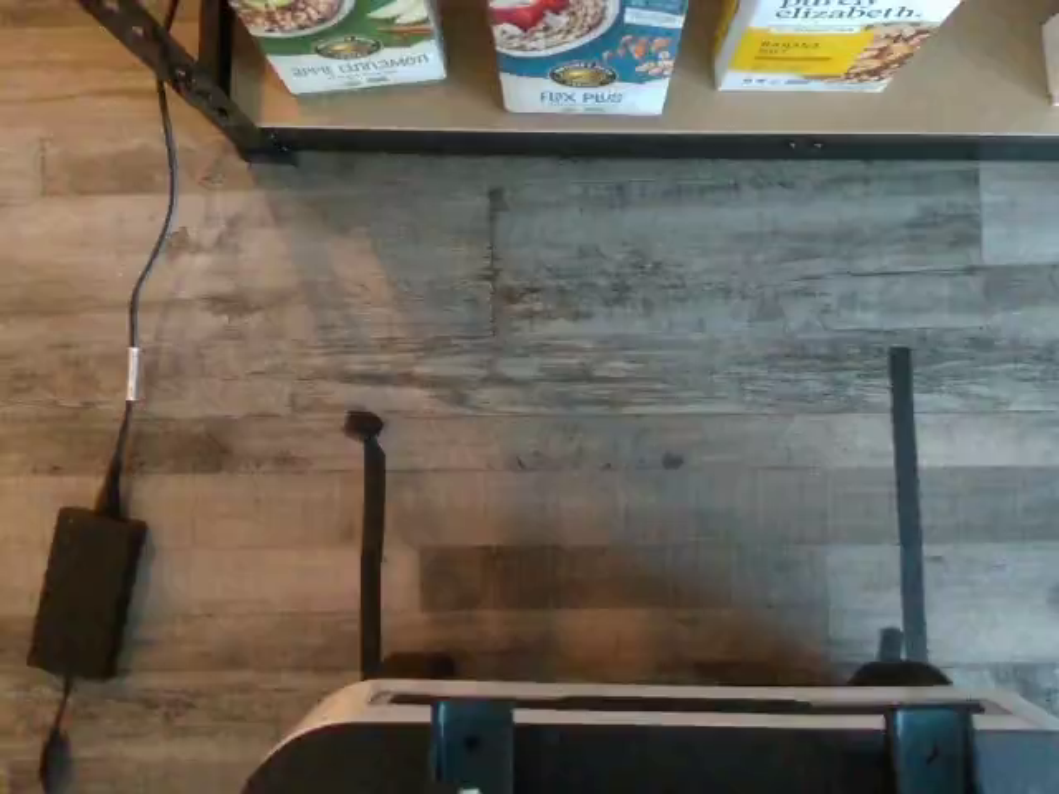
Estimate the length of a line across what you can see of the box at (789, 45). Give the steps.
Real size ≈ 14.2 cm
Edges: (717, 45), (920, 45)
Apparent size = 920 - 717 = 203 px
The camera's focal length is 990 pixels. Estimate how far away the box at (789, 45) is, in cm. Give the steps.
Depth = focal length · real size / apparent size = 990 · 14.2 / 203 = 69.3 cm
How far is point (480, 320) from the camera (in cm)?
87.1
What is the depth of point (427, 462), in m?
0.871
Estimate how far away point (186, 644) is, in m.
0.875
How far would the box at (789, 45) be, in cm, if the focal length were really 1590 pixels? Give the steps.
Depth = focal length · real size / apparent size = 1590 · 14.2 / 203 = 111.2 cm
